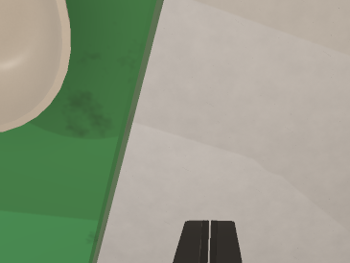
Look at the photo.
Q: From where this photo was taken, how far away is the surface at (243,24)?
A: Approximately 889 mm.
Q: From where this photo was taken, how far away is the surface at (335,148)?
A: Approximately 1030 mm.
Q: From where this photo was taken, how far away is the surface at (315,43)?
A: Approximately 885 mm.
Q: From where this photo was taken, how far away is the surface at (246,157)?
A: Approximately 1086 mm.
